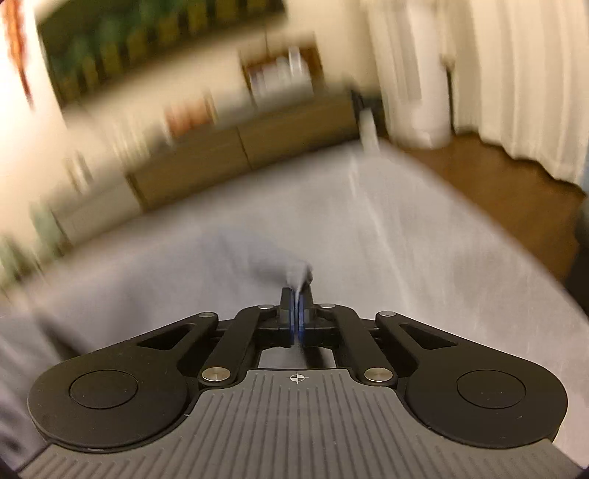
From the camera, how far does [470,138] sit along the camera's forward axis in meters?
1.412

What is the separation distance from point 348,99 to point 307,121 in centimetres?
23.1

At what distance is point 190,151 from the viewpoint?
1122 millimetres

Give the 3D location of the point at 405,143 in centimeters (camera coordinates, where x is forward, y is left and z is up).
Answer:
(145.8, -61.0, 53.8)

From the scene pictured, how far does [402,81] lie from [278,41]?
0.712 metres

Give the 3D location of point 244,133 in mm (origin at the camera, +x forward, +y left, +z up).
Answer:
(1146, 253, 455)

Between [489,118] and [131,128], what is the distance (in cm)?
201.5

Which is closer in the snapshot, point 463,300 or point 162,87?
point 463,300

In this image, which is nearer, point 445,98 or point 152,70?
point 152,70

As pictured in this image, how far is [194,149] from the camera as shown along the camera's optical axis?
1124mm

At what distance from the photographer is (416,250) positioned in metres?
0.266

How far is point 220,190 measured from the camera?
1268mm

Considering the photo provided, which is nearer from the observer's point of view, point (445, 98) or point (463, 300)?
point (463, 300)

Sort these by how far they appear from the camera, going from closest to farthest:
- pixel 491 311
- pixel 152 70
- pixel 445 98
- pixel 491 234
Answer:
pixel 491 311 → pixel 491 234 → pixel 152 70 → pixel 445 98

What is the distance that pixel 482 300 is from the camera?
19.6 cm

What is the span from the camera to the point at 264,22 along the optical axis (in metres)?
1.079

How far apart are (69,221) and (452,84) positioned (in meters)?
2.321

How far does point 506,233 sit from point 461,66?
3.279ft

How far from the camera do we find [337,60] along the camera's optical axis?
1379 millimetres

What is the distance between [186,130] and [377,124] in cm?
109.0

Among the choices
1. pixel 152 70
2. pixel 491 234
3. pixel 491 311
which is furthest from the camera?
pixel 152 70

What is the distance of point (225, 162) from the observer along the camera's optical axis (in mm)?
1199

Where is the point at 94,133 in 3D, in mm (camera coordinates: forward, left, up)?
(1192, 1213, 598)
